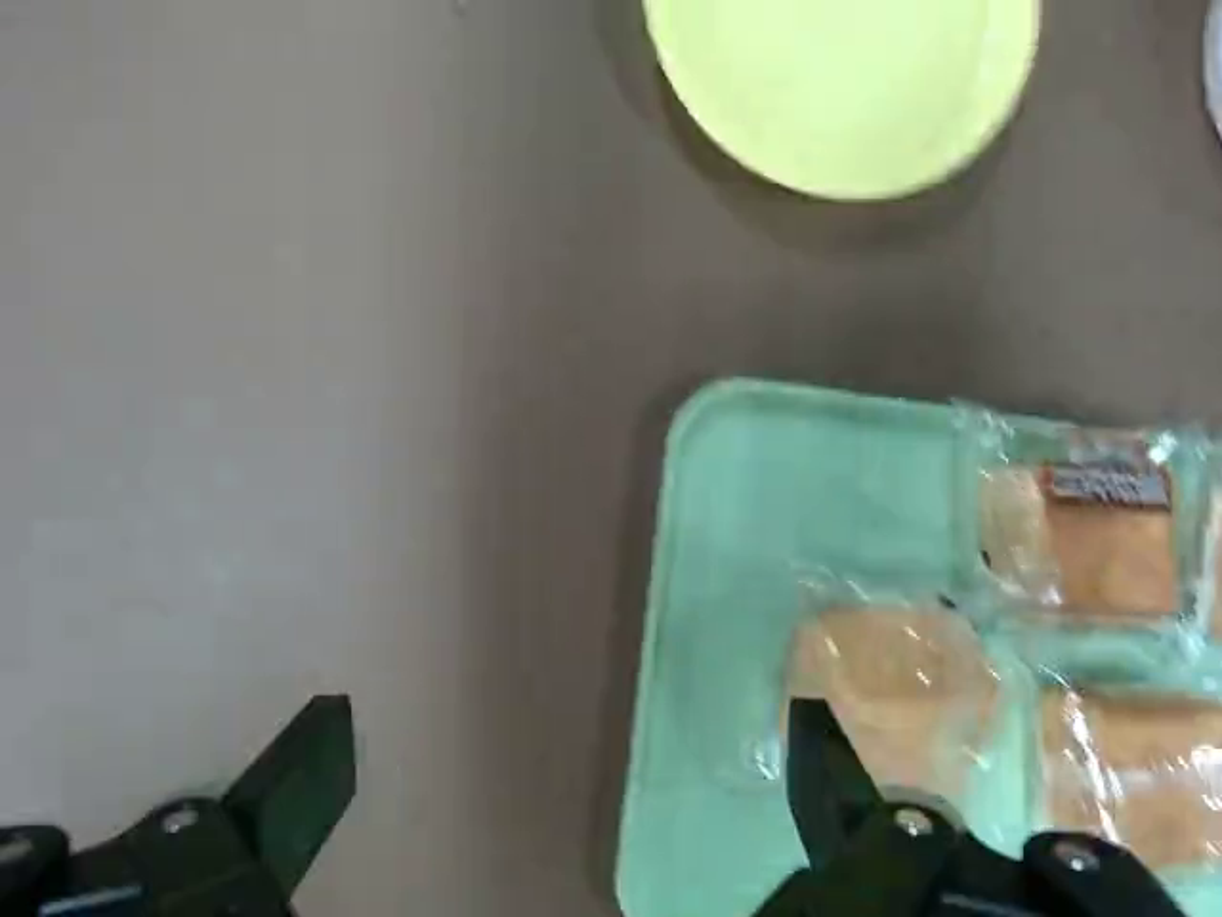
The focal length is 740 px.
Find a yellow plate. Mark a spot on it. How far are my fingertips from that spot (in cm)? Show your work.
Where the fingertips would meet: pixel (575, 709), depth: about 15.6 cm
Yellow plate: pixel (846, 100), depth: about 34.6 cm
Ahead = object depth - fingertip depth = 34.6 - 15.6 = 19.0 cm
Right of the fingertips: about 11.8 cm
Down from the fingertips: about -22.4 cm
Distance = sqrt(ahead^2 + right^2 + down^2) = sqrt(19.0^2 + 11.8^2 + (-22.4)^2) = 31.7 cm
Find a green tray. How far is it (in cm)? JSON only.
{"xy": [787, 476], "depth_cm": 34.8}
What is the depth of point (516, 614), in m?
0.337
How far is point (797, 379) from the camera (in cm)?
35.0
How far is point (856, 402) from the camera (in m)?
0.350
